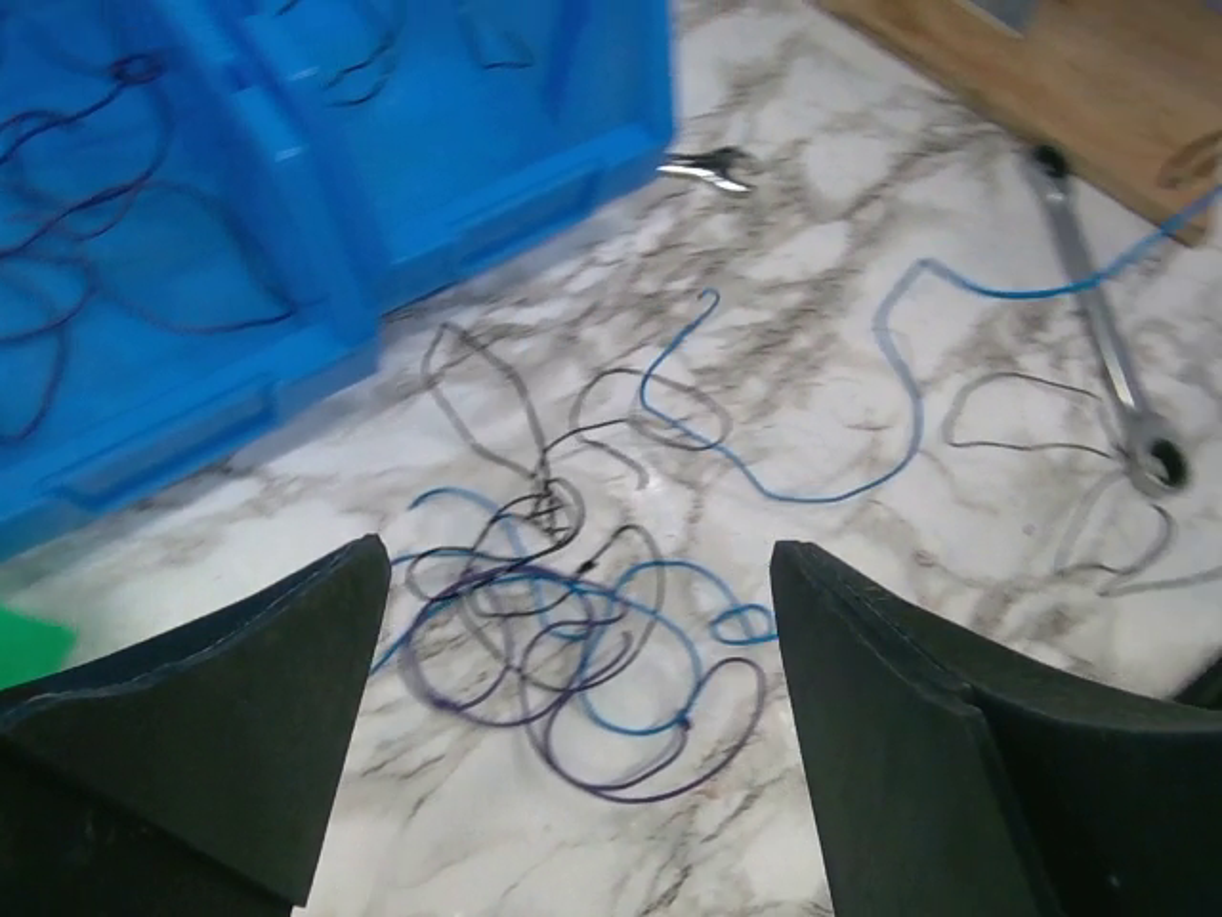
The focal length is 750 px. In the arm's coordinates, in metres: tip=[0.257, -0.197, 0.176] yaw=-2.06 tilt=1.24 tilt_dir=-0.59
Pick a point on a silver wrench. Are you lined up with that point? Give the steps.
Silver wrench: at (1156, 463)
Where the gripper would land, going straight down: (494, 650)
Error right in the picture ≈ 0.362 m
Error up in the picture ≈ 0.109 m
Picture right, in the arm's axes = (cos(yaw), sin(yaw)) = (cos(-2.06), sin(-2.06)) = (-0.470, -0.883)
Picture up, in the arm's axes = (-sin(yaw), cos(yaw)) = (0.883, -0.470)
Move = error right × picture right + error up × picture up = 0.362 × (-0.470, -0.883) + 0.109 × (0.883, -0.470) = (-0.074, -0.371) m
Target = tip + move = (0.257, -0.197) + (-0.074, -0.371) = (0.183, -0.568) m
Distance to move = √((-0.074)² + (-0.371)²) = 0.378 m
Lined up (within 0.02 m)? 0.378 ≥ 0.02, so no
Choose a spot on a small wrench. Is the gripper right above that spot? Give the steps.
Small wrench: at (711, 167)
Where the gripper would land, going straight down: (494, 650)
Error right in the picture ≈ 0.101 m
Error up in the picture ≈ 0.252 m
Picture right, in the arm's axes = (cos(yaw), sin(yaw)) = (cos(-2.06), sin(-2.06)) = (-0.470, -0.883)
Picture up, in the arm's axes = (-sin(yaw), cos(yaw)) = (0.883, -0.470)
Move = error right × picture right + error up × picture up = 0.101 × (-0.470, -0.883) + 0.252 × (0.883, -0.470) = (0.175, -0.208) m
Target = tip + move = (0.257, -0.197) + (0.175, -0.208) = (0.432, -0.405) m
Distance to move = √(0.175² + (-0.208)²) = 0.272 m
Lined up (within 0.02 m)? 0.272 ≥ 0.02, so no
